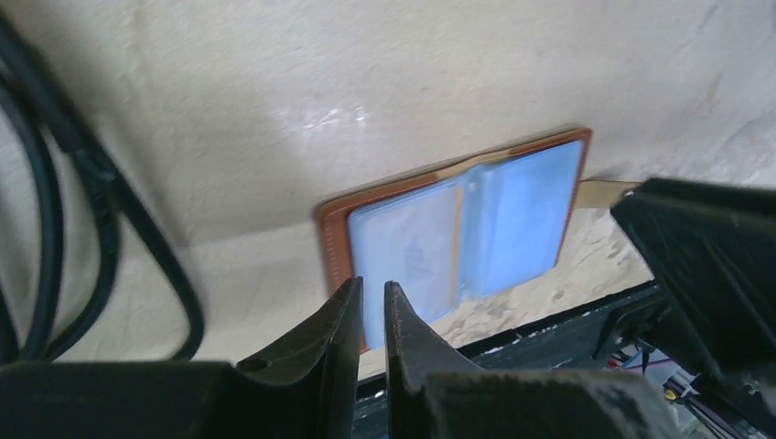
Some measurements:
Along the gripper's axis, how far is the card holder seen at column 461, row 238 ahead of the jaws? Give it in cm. 5.4 cm
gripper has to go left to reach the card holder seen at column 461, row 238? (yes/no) No
